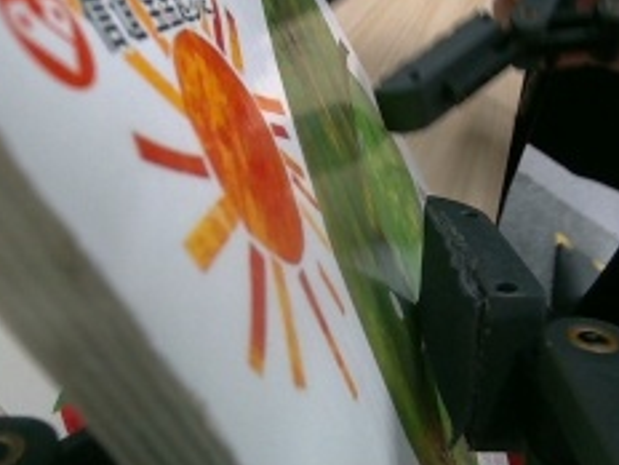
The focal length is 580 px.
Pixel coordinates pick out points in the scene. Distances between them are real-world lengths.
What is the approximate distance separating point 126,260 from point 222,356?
12mm

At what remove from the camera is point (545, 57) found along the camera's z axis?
17.8 cm

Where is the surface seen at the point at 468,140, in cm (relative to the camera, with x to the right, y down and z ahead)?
(8.6, -5.0, 31.0)

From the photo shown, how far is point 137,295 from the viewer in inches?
1.58

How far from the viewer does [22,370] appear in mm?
139

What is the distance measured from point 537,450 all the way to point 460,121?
0.27m

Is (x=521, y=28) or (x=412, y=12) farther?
(x=412, y=12)

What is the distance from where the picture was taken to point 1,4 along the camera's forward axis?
4.0cm

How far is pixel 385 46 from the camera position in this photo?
329mm

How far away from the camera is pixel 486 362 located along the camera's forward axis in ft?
0.25

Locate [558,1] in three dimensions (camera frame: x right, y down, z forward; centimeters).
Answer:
(7.4, -6.9, 16.8)

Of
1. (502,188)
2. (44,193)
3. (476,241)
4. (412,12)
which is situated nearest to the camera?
(44,193)

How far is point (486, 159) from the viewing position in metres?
0.31

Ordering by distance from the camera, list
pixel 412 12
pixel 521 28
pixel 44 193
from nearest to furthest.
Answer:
1. pixel 44 193
2. pixel 521 28
3. pixel 412 12

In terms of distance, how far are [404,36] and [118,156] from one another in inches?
13.03

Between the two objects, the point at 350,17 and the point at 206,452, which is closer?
the point at 206,452

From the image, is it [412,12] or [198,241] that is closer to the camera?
[198,241]

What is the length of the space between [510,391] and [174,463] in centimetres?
4.9

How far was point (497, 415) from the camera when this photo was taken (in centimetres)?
7.8

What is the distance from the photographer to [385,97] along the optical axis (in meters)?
0.18

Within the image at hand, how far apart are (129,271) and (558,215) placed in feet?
7.13

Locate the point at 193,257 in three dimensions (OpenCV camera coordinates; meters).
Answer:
(-0.010, 0.002, 0.049)
